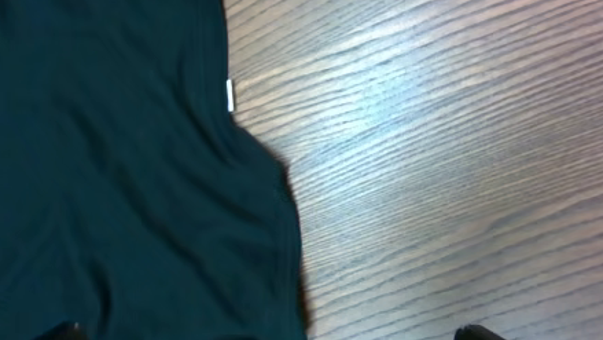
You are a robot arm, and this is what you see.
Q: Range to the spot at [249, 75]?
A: 0.361 meters
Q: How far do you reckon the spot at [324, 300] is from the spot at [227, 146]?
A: 0.148 meters
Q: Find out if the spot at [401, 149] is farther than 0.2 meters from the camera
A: yes
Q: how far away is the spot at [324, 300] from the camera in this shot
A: 0.357 meters
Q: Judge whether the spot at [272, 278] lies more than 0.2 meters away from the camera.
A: yes
